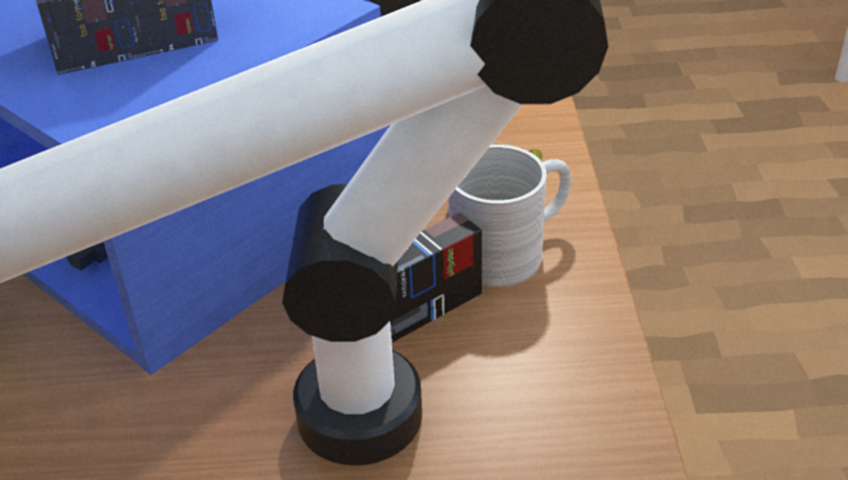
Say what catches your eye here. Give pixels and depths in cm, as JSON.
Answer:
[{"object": "box", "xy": [437, 274], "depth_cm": 80.9}]

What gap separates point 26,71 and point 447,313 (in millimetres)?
360

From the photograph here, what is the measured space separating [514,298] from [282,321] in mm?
185

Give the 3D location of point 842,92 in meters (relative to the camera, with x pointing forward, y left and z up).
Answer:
(2.285, -0.895, 0.315)

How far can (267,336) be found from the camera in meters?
0.829

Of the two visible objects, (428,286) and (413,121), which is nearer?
(413,121)

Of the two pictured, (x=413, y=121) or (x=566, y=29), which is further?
(x=413, y=121)

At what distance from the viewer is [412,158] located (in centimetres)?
58.7

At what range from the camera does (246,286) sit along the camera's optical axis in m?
0.842

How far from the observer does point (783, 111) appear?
2.237 m

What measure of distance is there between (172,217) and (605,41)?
1.177ft

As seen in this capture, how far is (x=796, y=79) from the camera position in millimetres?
2331

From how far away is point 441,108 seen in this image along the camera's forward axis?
56.8 centimetres

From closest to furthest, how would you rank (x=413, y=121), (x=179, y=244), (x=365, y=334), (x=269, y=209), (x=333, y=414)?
1. (x=413, y=121)
2. (x=365, y=334)
3. (x=333, y=414)
4. (x=179, y=244)
5. (x=269, y=209)

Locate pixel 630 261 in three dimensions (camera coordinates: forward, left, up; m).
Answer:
(1.888, -0.365, -0.038)

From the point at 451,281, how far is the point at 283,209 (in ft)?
0.470

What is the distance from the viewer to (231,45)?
0.785m

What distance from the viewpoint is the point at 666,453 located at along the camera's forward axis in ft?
2.393
